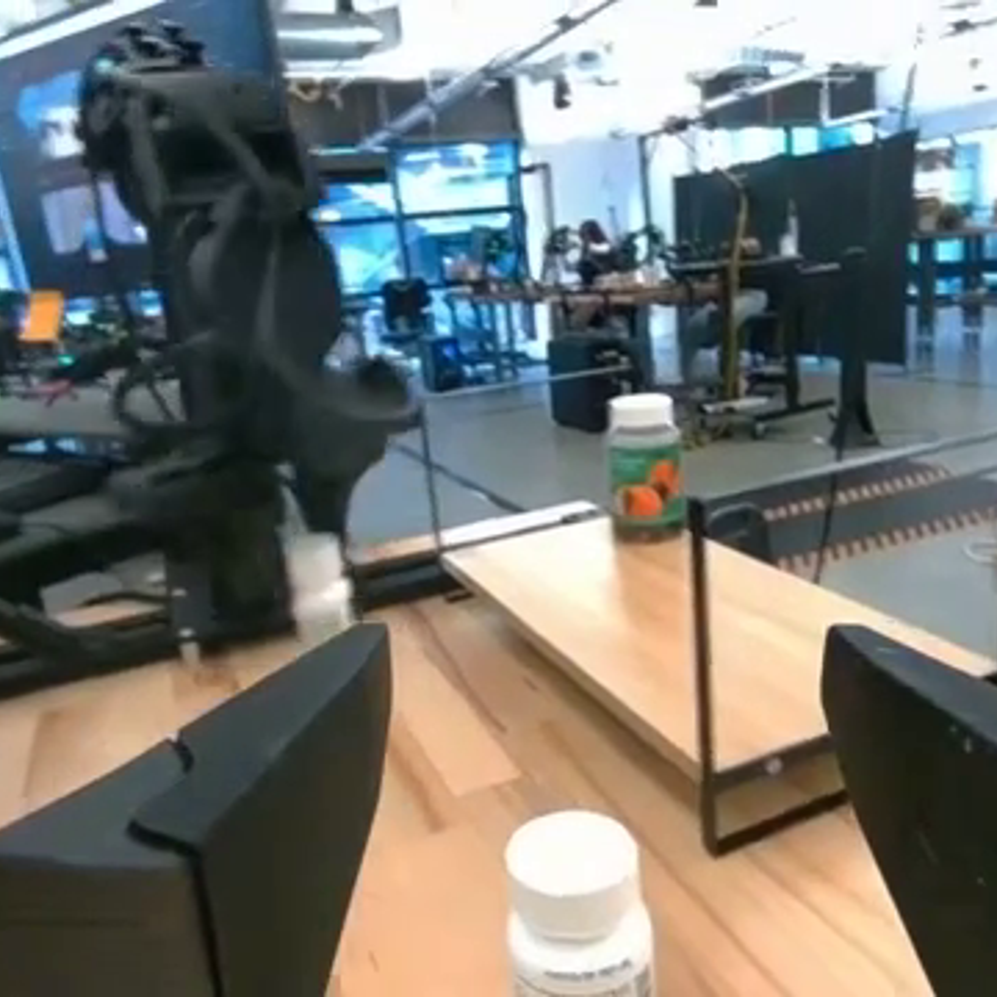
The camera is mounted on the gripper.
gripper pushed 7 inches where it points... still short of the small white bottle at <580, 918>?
nope

